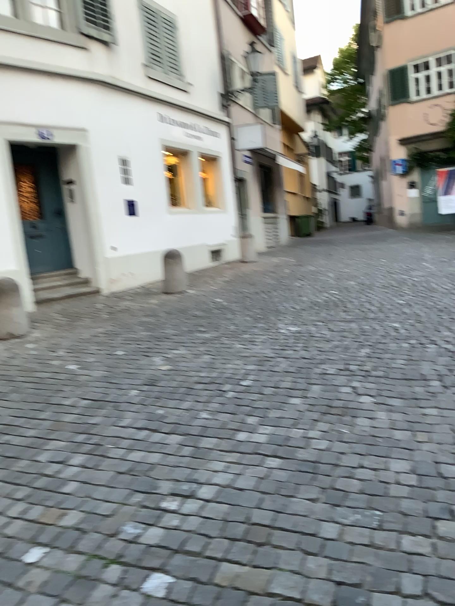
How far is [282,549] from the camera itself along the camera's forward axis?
190 cm

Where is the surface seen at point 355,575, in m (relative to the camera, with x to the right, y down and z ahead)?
(0.44, 0.96, 1.74)

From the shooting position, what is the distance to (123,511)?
7.32ft

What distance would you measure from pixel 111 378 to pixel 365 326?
94.4 inches

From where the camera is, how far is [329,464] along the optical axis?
2461mm

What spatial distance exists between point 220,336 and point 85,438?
2193mm

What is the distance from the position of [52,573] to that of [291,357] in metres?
2.61

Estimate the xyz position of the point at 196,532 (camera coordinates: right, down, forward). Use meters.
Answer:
(-0.12, 0.96, 2.04)

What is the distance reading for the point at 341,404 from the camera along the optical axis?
315cm

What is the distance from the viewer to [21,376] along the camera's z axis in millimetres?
4137

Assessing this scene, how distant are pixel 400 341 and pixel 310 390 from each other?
1.31 meters

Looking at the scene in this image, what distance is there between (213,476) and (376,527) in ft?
2.64

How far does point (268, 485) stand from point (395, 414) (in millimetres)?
1039

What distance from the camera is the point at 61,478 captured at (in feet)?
8.35

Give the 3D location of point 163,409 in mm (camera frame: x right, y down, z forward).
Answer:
(-412, 741, 3299)

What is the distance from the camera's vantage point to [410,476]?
231 cm

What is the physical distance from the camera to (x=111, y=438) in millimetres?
2936

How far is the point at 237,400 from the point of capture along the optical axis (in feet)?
11.1
